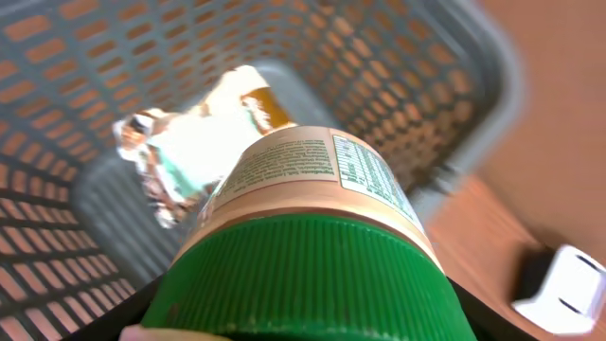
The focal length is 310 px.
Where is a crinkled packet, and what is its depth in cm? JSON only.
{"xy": [189, 142], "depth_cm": 37.0}
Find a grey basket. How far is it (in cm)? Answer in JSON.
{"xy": [398, 57], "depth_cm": 35.3}
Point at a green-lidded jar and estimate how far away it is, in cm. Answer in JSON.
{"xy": [312, 175], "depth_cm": 8.5}
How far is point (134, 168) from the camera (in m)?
0.395
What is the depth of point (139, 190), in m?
0.393
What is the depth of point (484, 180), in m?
0.595
